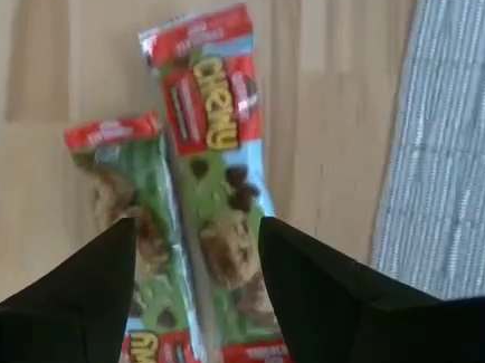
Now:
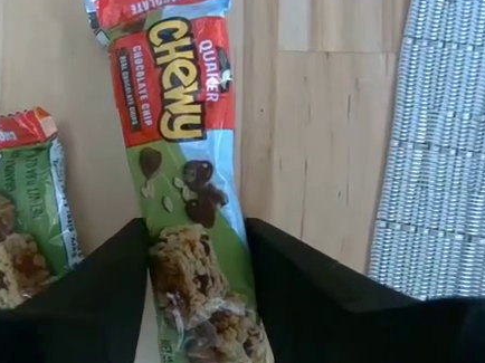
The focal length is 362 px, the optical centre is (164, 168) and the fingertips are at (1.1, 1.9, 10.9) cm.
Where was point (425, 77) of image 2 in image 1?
[422, 91]
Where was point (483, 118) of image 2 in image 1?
[472, 124]
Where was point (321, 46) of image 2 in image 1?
[336, 68]
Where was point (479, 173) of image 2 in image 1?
[467, 169]
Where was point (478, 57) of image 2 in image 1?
[469, 74]
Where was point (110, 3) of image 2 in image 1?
[160, 46]
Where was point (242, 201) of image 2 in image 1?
[271, 192]
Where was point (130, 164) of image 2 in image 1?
[184, 169]
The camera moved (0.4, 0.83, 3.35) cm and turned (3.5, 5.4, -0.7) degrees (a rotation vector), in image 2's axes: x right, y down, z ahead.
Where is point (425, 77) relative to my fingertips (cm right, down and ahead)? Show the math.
Same point in image 1: (422, 91)
Lens distortion: small
Without the rotation = (422, 91) rotated by (-3.5, -5.4, 0.7) degrees = (372, 120)
Disparity in x = 372 − 425 = -53 px
Pixels from centre = 372 − 164 = 208 px
Depth = (focal length × move right − pixels from centre × move ahead) / disparity = (362 × 0.4 − 208 × 3.35) / (-53) = (144.8 − 696.8) / (-53) = -552 / (-53) = 10.4 cm
Right of the camera = (x − centre x) × depth / focal length = (425 − 164) × 10.4 / 362 = 7.5 cm
Down from the camera = (y − centre y) × depth / focal length = (77 − 168) × 10.4 / 362 = -2.6 cm
Offset = (right, down, depth) − fingertips = (7.5, -2.6, 10.4) − (1.1, 1.9, 10.9) = (6.4, -4.5, -0.5) cm
Would closing now pinch that exact spot? no
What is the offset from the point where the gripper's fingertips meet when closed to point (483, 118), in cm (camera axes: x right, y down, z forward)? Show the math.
Same point in image 1: (472, 124)
Lens distortion: small
Without the rotation = (472, 124) rotated by (-3.5, -5.4, 0.7) degrees = (416, 152)
Disparity in x = 416 − 483 = -67 px
Pixels from centre = 416 − 164 = 252 px
Depth = (focal length × move right − pixels from centre × move ahead) / disparity = (362 × 0.4 − 252 × 3.35) / (-67) = (144.8 − 844.2) / (-67) = -699.4 / (-67) = 10.4 cm
Right of the camera = (x − centre x) × depth / focal length = (483 − 164) × 10.4 / 362 = 9.2 cm
Down from the camera = (y − centre y) × depth / focal length = (118 − 168) × 10.4 / 362 = -1.4 cm
Offset = (right, down, depth) − fingertips = (9.2, -1.4, 10.4) − (1.1, 1.9, 10.9) = (8.1, -3.3, -0.5) cm
Would closing now pinch that exact spot? no
